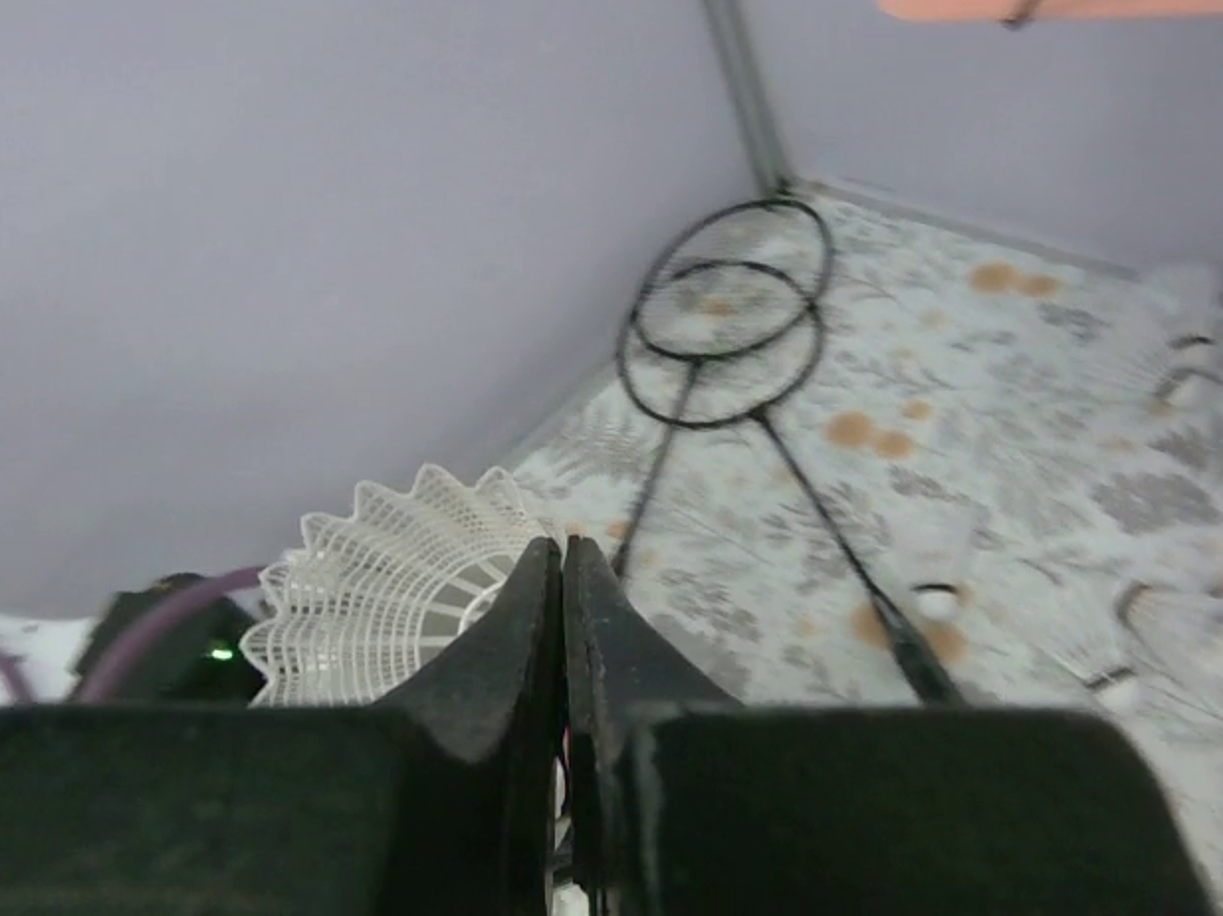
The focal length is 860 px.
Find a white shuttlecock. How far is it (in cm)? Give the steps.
Location: (1146, 361)
Edge pixels: (1147, 398), (1149, 272)
Apparent span = √((1149 − 1147)² + (398 − 272)²) = 126 px
Actual span ≈ 9.4 cm
Distance = focal length × actual span ÷ apparent span = 860 × 9.4 ÷ 126 = 64.2 cm
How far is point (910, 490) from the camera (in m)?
0.66
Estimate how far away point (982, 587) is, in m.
0.59
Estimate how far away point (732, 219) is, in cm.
96.7
